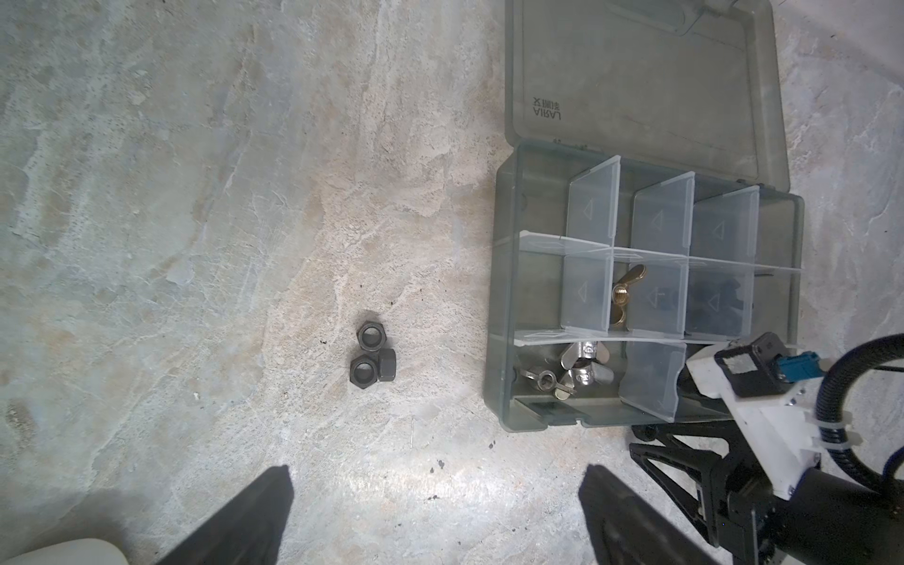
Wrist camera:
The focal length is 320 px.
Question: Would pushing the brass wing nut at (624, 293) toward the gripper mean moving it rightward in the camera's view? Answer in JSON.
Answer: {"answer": "no"}

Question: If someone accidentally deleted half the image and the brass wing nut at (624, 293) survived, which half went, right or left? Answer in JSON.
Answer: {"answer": "left"}

